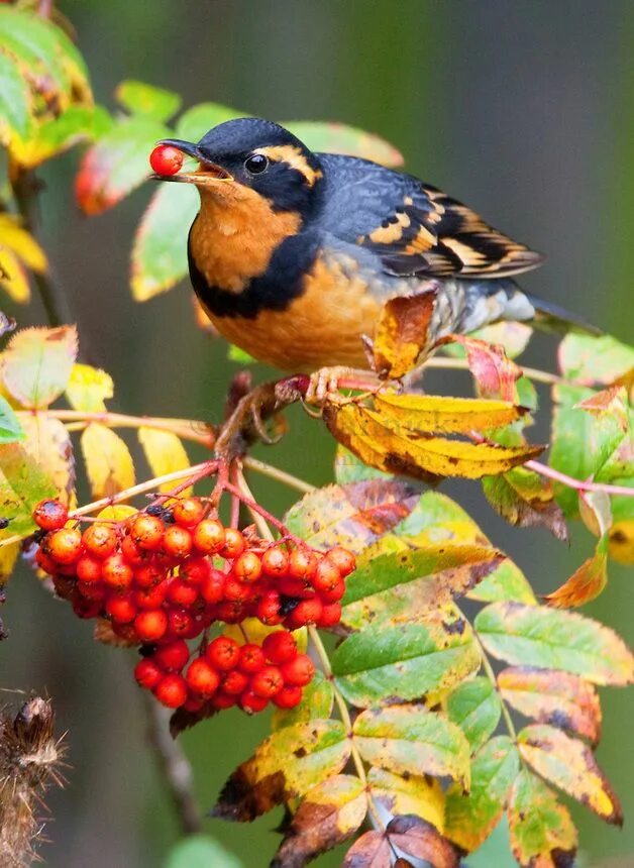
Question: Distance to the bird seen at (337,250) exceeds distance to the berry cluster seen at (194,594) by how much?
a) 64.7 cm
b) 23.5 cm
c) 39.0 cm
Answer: b) 23.5 cm

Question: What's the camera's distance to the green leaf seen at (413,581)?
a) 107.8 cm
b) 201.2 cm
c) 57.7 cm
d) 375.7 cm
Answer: c) 57.7 cm

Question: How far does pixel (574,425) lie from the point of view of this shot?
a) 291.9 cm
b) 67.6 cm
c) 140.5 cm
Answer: b) 67.6 cm

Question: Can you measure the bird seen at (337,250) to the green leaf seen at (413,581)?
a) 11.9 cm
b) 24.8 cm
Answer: b) 24.8 cm

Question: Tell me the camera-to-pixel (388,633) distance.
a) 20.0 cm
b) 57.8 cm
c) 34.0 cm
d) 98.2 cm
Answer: b) 57.8 cm

